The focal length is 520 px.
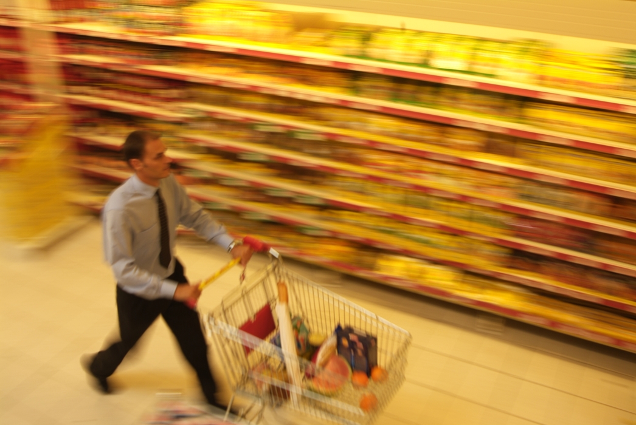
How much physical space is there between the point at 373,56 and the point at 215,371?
2005 millimetres

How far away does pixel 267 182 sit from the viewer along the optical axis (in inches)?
144

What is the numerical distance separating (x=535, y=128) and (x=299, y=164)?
147 cm

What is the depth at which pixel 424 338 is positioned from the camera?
3.29m

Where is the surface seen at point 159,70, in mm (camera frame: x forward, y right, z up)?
(3682, -1130, 1013)

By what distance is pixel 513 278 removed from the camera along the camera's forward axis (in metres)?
3.14

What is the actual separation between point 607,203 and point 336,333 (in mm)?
1703

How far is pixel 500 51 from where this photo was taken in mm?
2801

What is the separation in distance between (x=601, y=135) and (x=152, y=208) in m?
2.23

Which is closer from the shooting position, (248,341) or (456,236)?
(248,341)

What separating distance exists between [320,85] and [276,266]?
142 centimetres

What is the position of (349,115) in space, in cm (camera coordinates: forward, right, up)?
(328, 20, 62)

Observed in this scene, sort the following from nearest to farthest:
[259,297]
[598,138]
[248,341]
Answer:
[248,341], [598,138], [259,297]

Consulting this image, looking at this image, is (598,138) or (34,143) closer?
(598,138)

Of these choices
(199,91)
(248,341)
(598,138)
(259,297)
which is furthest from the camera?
(199,91)

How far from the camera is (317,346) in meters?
2.30

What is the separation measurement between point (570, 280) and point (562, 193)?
56 cm

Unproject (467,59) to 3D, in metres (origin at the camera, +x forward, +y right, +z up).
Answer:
(2.83, 0.82, 0.84)

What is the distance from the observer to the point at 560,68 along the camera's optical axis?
8.71 ft

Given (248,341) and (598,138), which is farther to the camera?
(598,138)

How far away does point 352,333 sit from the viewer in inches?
86.5

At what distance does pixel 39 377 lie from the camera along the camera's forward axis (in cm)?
296

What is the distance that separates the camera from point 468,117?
112 inches
